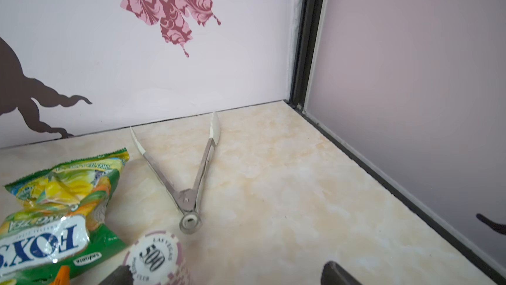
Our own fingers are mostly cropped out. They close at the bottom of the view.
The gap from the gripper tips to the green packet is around 18.7 cm.
